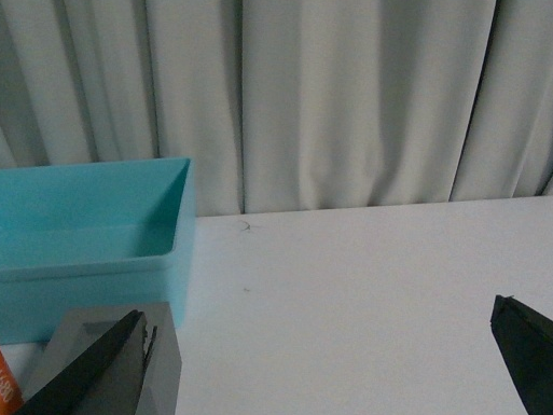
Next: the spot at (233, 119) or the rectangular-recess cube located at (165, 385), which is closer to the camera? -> It looks like the rectangular-recess cube located at (165, 385) is nearer.
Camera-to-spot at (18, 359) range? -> Maybe 16.4 inches.
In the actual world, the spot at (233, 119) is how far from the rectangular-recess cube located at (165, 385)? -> Roughly 14.0 inches.
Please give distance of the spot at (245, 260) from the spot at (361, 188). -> I'd say 8.6 inches.
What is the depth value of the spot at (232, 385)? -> Looks like 15.3 inches.
